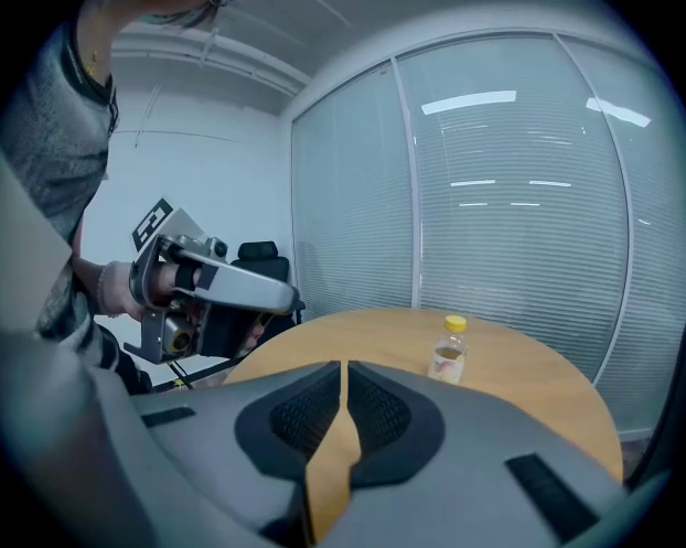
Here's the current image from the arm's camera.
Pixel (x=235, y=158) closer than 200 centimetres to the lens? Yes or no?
yes
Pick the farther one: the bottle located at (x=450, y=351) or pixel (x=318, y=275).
Pixel (x=318, y=275) is more distant.
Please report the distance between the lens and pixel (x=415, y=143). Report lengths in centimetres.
It's 72.4 centimetres away.
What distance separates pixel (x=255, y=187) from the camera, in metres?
It's roughly 1.403 metres from the lens.
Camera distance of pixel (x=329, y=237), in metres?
Maybe 1.228 metres.
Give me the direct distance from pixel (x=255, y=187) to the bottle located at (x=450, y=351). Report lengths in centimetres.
Best guess: 183.1 centimetres.
